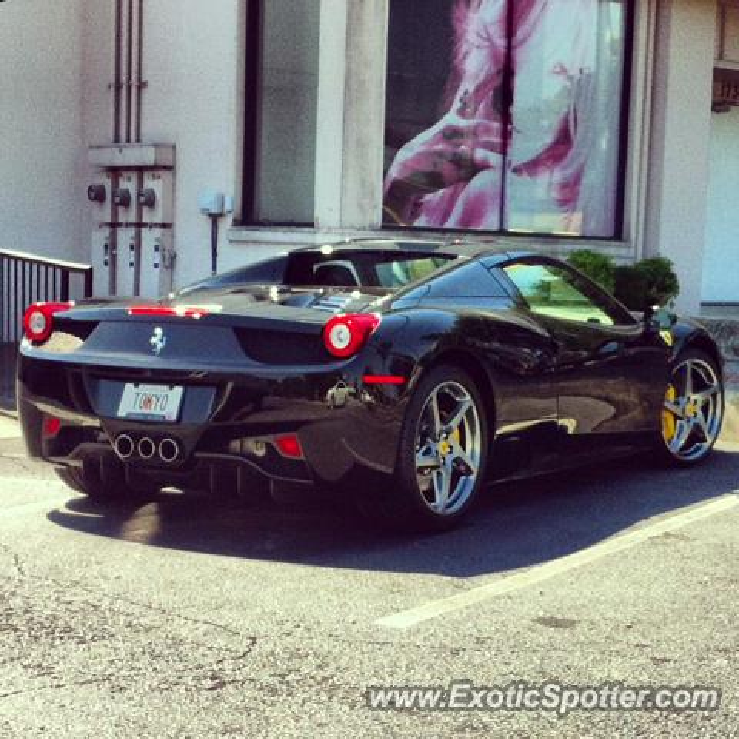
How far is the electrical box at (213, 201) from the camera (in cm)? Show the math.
Opposite edges: (198, 203), (226, 203)
Real size ≈ 26.9 cm
Size in the image = 226 - 198 = 28 px
Focal length ≈ 1460 px
Distance = focal length * real size / size in the image = 1460 * 26.9 / 28 = 1402.6 cm
